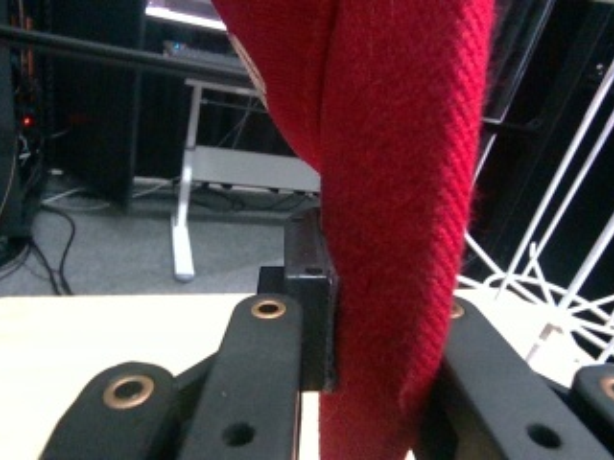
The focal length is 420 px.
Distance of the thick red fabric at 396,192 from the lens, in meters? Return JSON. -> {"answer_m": 0.06}
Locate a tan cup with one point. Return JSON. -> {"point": null}
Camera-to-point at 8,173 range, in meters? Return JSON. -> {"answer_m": 1.26}
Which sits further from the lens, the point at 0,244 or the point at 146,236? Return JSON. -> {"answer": "point at 146,236"}
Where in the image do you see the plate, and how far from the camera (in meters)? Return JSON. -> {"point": null, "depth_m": null}
